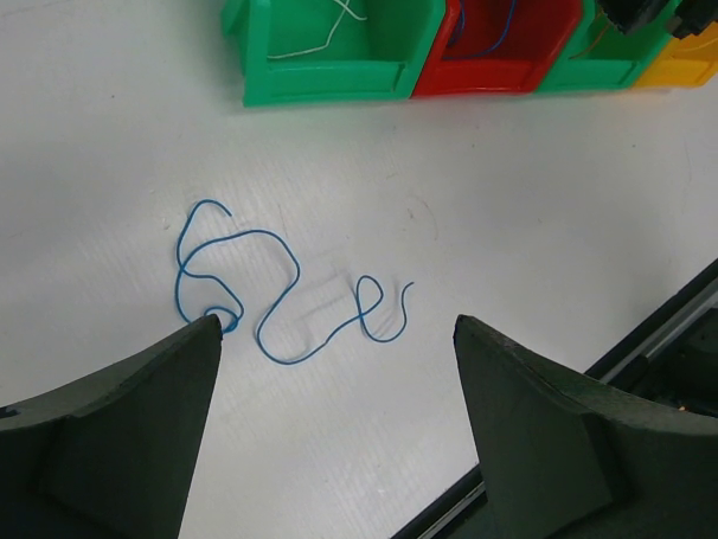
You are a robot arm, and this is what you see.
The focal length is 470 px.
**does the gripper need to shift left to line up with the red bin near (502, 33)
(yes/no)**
No

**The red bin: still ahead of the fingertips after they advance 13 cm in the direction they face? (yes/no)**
Yes

